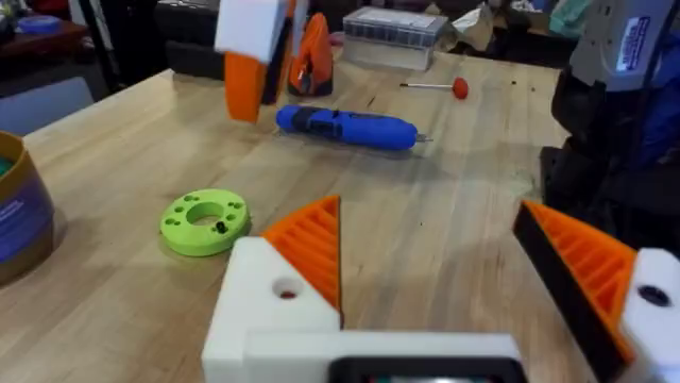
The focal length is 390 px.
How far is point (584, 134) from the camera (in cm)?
38.2
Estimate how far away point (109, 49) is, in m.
2.08
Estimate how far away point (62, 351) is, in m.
0.30
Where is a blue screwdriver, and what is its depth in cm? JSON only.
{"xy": [384, 132], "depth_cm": 52.5}
